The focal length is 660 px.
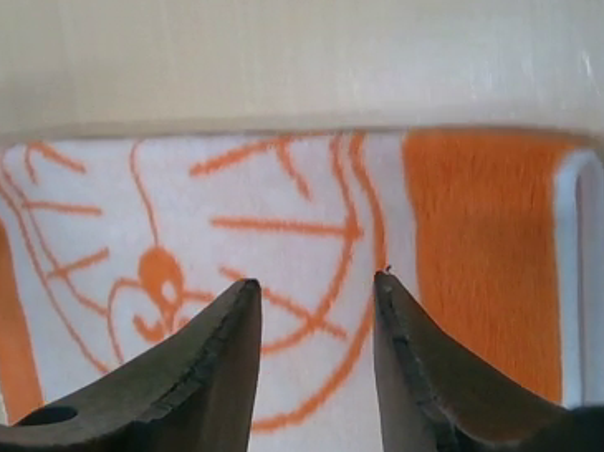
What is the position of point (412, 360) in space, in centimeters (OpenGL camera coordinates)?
(1.6, -1.9, -9.4)

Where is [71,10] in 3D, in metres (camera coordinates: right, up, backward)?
(-0.110, 0.103, -0.315)

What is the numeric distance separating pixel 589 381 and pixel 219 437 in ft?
0.436

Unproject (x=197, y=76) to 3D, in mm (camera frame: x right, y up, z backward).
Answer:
(-42, 61, -269)

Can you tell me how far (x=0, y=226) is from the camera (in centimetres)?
36.6

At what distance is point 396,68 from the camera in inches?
8.26

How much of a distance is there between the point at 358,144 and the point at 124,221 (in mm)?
132

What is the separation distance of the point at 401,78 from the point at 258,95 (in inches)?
2.50

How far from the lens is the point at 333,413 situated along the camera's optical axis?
0.257 m

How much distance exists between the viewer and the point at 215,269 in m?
0.266

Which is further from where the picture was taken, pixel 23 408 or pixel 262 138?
pixel 23 408

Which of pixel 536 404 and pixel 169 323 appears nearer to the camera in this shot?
pixel 536 404

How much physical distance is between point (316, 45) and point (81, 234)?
157 mm

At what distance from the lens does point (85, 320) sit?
1.104ft

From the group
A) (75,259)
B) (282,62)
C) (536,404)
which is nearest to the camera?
(536,404)

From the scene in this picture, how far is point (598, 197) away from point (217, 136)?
13.8 centimetres

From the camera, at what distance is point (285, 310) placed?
0.836ft

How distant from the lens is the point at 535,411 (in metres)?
0.073

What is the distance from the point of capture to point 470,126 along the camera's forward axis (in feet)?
0.648

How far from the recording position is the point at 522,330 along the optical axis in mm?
194

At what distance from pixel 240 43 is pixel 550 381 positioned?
16.3 centimetres

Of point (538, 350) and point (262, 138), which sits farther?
point (262, 138)

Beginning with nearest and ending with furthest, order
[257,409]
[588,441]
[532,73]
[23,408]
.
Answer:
[588,441] < [532,73] < [257,409] < [23,408]
